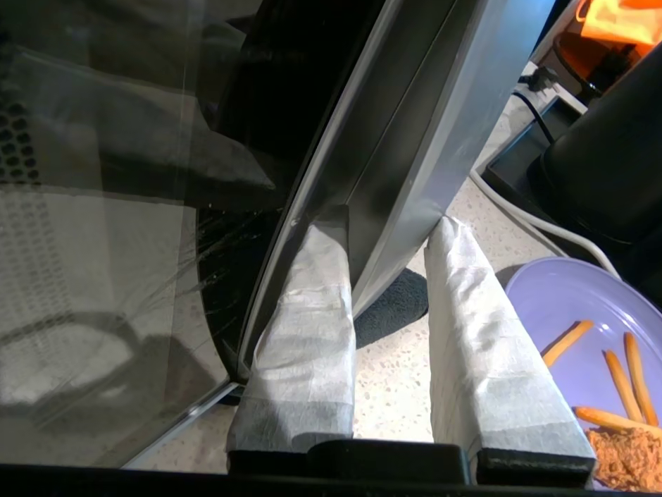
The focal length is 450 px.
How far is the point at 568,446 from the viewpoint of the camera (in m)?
0.071

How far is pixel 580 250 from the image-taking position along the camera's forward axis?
1.301 ft

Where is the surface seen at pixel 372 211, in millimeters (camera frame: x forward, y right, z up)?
(117, 10, 9)

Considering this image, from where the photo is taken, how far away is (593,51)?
1293 mm

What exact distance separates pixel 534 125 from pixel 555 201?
0.112 m

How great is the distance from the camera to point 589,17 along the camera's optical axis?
126.0 centimetres

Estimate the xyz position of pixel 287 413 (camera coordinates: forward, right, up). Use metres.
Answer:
(0.076, -0.007, -0.028)

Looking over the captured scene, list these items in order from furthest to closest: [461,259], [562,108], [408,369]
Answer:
[562,108] > [408,369] > [461,259]

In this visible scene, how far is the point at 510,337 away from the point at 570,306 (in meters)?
0.315

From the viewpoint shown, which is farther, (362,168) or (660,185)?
(660,185)

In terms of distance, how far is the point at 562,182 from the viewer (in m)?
0.413

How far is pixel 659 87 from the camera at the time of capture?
33.2 centimetres

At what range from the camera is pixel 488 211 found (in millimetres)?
408

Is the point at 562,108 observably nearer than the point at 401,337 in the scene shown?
No

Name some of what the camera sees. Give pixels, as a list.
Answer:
- door handle (409,143)

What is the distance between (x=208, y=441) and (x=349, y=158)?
7.11 inches

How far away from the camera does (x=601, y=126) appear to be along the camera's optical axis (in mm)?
376

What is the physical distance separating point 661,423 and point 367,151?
356 millimetres
